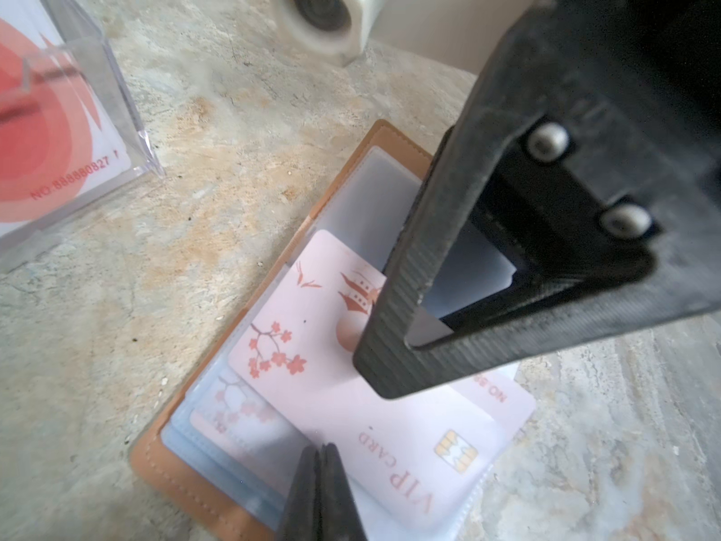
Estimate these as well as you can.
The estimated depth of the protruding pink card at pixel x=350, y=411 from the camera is 10 cm.
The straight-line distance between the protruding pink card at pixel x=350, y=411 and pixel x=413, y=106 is 19 cm.
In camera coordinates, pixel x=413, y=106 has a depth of 21 cm.
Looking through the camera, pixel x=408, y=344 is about 8 cm away.
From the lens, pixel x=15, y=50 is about 8 cm away.
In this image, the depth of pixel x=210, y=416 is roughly 9 cm.
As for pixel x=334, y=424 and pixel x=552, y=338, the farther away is pixel x=334, y=424.
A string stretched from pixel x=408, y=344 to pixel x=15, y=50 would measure 14 cm.
